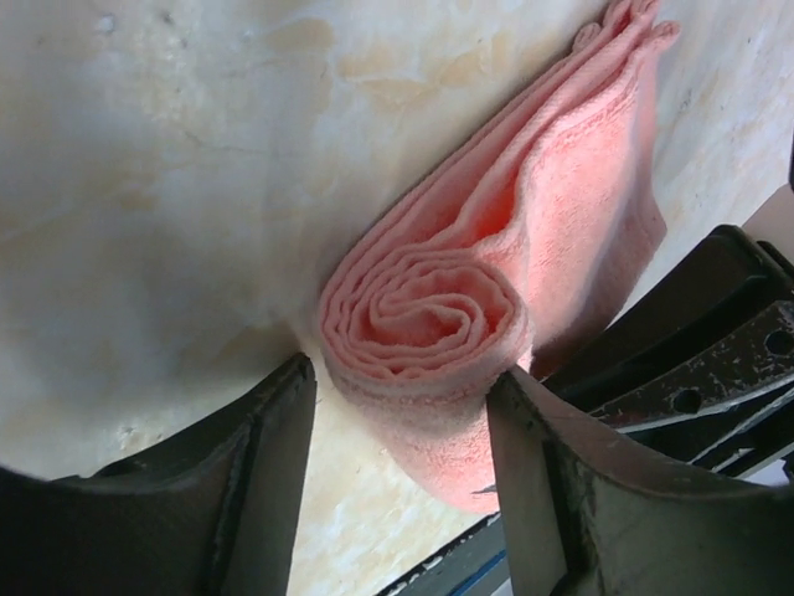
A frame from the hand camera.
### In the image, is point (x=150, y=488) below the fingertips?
Yes.

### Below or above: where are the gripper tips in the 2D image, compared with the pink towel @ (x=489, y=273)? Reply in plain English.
The gripper tips appear below the pink towel @ (x=489, y=273) in the 2D image.

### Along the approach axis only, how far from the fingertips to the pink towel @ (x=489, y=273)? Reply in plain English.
The gripper's remaining advance to be level with the pink towel @ (x=489, y=273) is 1.3 centimeters.

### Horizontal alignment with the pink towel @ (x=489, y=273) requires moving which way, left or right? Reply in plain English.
In the photo, the pink towel @ (x=489, y=273) is found to the right of the gripper.

